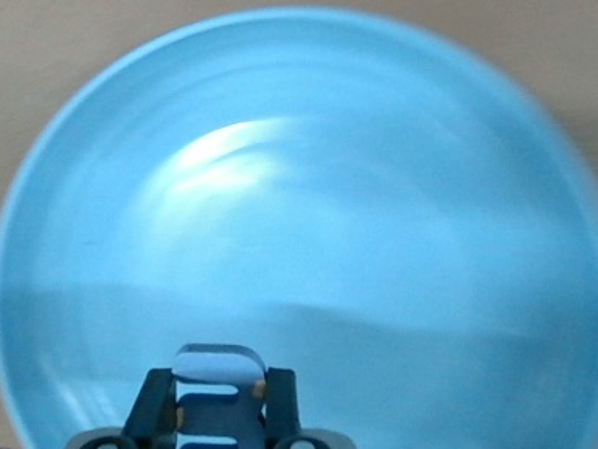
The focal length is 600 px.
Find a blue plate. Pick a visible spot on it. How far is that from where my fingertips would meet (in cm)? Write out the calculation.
Where the fingertips would meet: at (218, 426), depth ≈ 16.4 cm
Blue plate: at (319, 188), depth ≈ 20.4 cm
Forward = object depth − fingertip depth = 20.4 − 16.4 = 4.0 cm
Right of the fingertips ≈ 3.2 cm
Down from the fingertips ≈ -6.6 cm
Distance = √(forward² + right² + down²) = √(4.0² + 3.2² + (-6.6)²) = 8.4 cm
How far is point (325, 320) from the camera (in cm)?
21.0
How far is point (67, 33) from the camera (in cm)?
21.3
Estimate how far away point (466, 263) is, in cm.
19.9
